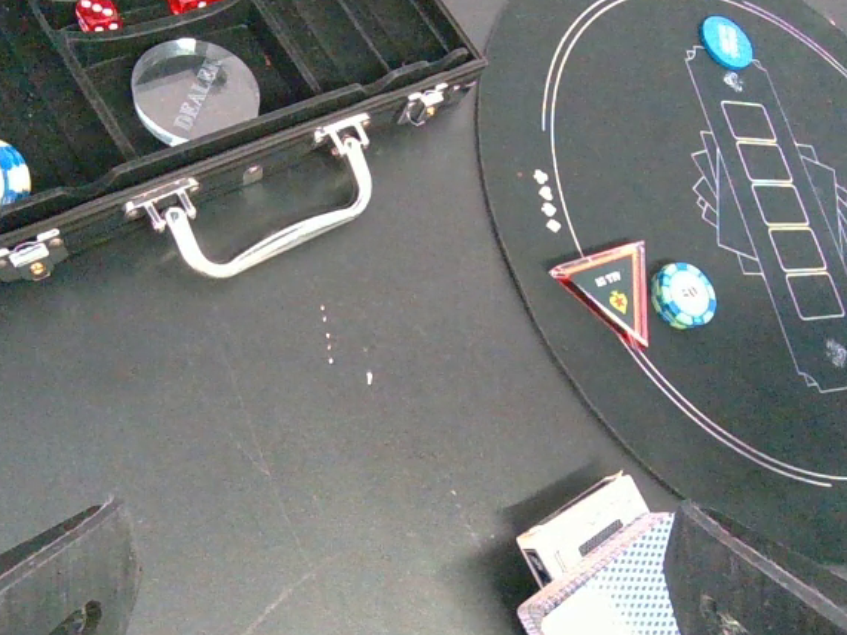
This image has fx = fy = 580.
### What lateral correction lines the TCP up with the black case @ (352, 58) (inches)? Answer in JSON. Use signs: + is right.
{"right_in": -1.2}

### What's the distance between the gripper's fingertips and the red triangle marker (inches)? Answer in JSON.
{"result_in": 11.1}

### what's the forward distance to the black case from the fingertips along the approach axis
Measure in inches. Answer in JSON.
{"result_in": 11.2}

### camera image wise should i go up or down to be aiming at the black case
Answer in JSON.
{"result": "up"}

